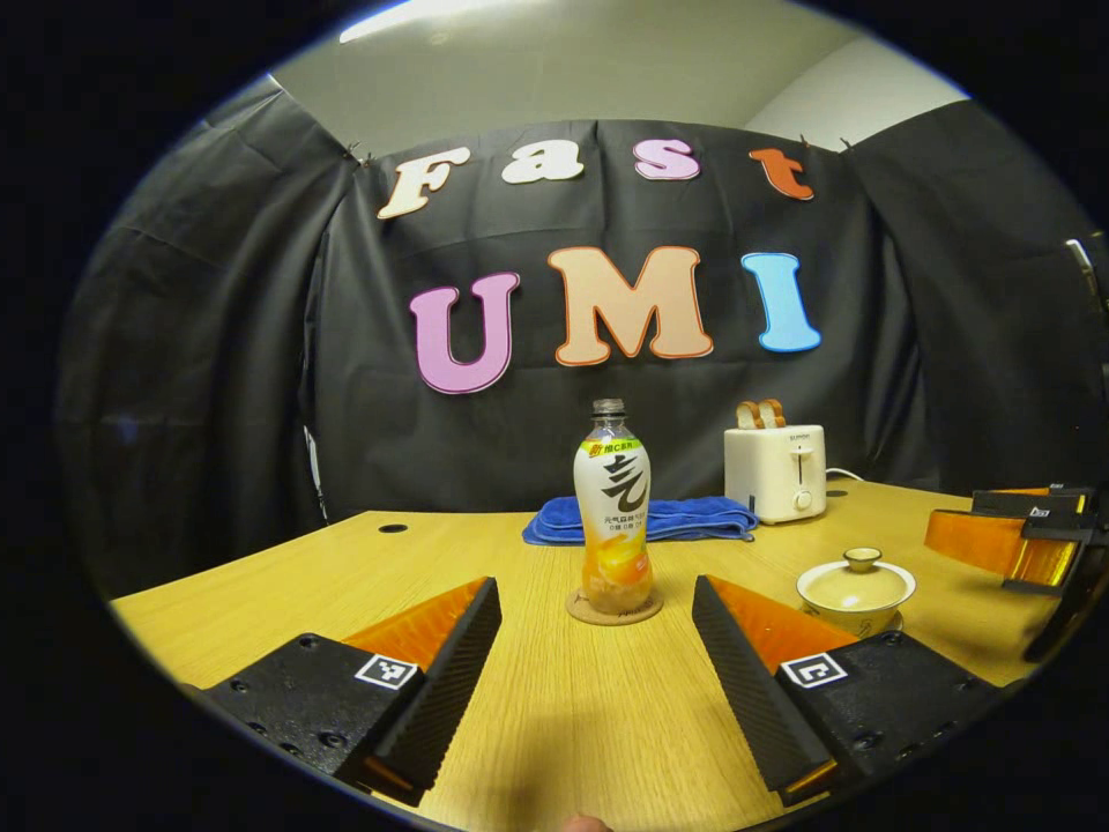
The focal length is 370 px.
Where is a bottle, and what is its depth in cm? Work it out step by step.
Location: (611, 460)
Endpoints: (578, 507), (647, 505)
Span in the image = sqrt((647 - 578)**2 + (507 - 505)**2) = 69 px
Actual span ~ 5.2 cm
Distance = focal length * actual span / span in the image = 370 * 5.2 / 69 = 27.9 cm
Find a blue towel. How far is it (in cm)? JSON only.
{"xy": [698, 518], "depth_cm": 49.8}
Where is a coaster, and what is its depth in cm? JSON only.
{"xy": [580, 608], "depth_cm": 29.0}
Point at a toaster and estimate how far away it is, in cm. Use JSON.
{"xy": [775, 454], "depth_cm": 49.6}
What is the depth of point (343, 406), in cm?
69.8
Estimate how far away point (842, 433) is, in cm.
75.1
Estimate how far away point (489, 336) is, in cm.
77.1
